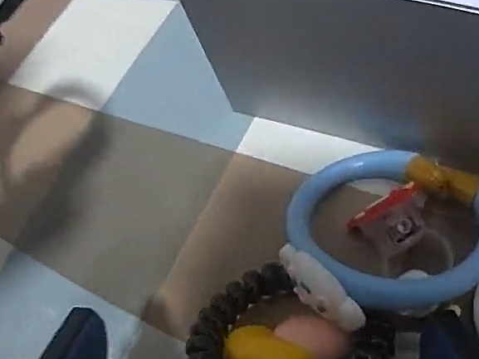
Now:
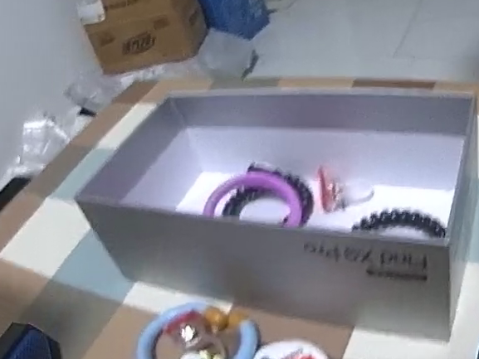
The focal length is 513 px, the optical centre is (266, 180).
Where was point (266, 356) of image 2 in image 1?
out of view
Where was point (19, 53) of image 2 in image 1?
out of view
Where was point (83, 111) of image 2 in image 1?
out of view
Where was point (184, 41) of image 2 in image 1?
out of view
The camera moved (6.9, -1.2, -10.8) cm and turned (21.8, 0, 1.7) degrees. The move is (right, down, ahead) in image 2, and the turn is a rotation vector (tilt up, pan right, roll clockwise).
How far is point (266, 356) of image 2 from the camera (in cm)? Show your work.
In image 1: out of view, so can't triangulate
Depth by eye ≈ 21.3 cm
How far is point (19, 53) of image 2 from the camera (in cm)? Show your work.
In image 1: out of view, so can't triangulate
Depth by eye ≈ 110.8 cm
